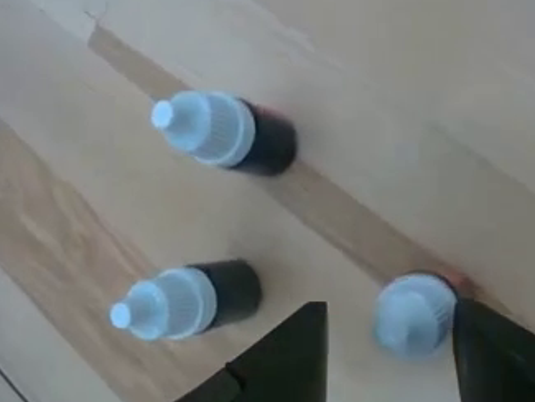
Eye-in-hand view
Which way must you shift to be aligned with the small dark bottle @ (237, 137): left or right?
left
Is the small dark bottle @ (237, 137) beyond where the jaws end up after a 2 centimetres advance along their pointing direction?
yes
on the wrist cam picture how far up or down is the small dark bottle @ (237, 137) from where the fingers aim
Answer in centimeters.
up: 3.3 centimetres
